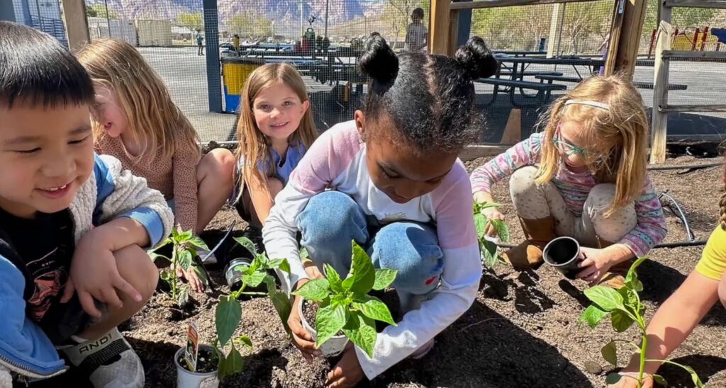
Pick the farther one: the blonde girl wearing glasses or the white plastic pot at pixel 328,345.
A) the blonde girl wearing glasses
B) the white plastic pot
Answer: A)
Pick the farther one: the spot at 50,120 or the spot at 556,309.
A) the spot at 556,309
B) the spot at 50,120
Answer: A)
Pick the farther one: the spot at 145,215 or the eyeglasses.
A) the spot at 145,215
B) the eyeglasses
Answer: B)
